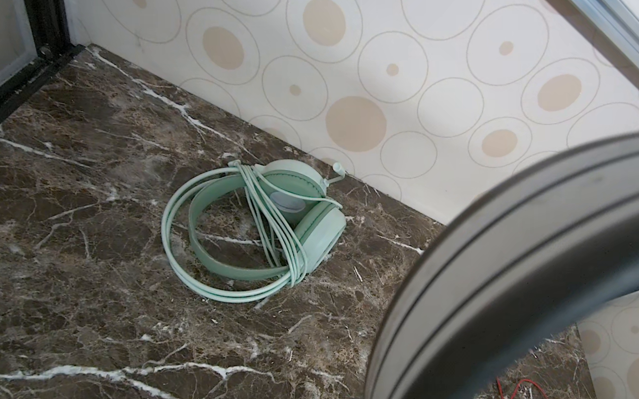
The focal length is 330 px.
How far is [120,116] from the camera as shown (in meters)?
0.52

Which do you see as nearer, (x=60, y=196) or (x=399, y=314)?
(x=399, y=314)

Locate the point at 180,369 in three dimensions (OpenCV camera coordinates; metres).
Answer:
(-0.150, 0.177, 0.381)

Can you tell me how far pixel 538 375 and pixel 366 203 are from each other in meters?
0.48

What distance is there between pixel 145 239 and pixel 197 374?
0.17 meters

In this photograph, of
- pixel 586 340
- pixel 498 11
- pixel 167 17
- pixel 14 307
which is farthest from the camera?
pixel 586 340

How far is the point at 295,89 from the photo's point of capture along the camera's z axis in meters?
0.56

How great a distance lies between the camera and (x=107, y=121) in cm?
50.8

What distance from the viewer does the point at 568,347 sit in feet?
2.17

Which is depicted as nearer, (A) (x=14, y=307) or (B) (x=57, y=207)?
(A) (x=14, y=307)

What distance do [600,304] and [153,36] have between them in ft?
2.02

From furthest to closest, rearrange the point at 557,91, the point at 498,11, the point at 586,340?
the point at 586,340 → the point at 557,91 → the point at 498,11

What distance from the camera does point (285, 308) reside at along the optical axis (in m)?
0.46

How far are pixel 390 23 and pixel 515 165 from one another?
324 millimetres

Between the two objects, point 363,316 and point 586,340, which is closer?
point 363,316

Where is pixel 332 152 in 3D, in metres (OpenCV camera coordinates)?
(0.029, -0.079, 0.631)

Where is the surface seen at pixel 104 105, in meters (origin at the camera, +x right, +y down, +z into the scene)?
(-0.285, -0.116, 0.519)

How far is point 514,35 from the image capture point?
42.2cm

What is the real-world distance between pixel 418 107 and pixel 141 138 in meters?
0.41

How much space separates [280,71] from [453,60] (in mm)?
259

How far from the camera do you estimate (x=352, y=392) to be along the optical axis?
431 millimetres

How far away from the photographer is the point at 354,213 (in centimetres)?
60.4

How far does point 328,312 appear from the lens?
0.48m
